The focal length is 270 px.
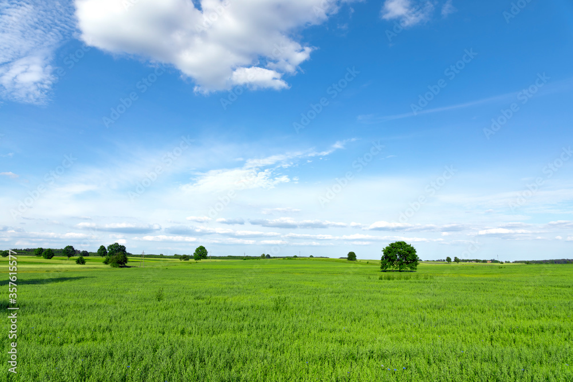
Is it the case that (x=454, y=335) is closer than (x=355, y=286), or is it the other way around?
(x=454, y=335)

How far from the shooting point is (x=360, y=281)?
3291cm

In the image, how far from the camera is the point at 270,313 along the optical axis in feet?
44.2

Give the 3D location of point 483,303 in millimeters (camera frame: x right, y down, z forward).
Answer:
(12155, 6936, 16781)

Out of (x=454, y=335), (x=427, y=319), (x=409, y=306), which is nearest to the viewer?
(x=454, y=335)

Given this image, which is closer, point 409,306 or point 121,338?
point 121,338

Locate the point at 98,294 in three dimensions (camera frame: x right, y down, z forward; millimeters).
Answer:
(-14535, 7989, 21047)

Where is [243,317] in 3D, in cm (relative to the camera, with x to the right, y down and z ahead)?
(-198, 589, 1263)

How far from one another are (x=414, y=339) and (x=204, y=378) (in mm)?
7214

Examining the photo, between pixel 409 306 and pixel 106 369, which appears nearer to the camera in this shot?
pixel 106 369

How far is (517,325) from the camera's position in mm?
11477

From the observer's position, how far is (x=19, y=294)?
70.7ft

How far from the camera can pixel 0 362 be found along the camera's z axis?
7.11 m

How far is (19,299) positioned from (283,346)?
19.5m

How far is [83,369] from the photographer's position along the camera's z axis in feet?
22.0

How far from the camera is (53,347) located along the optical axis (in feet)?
26.6

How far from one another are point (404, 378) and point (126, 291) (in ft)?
77.8

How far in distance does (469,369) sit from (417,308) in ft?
28.7

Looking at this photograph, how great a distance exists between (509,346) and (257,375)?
8143 millimetres

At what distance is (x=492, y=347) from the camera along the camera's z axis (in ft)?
27.8

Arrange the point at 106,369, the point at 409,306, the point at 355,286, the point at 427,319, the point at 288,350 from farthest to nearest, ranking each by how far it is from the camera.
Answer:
the point at 355,286
the point at 409,306
the point at 427,319
the point at 288,350
the point at 106,369

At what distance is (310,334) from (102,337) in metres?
7.35

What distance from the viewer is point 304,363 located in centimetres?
729
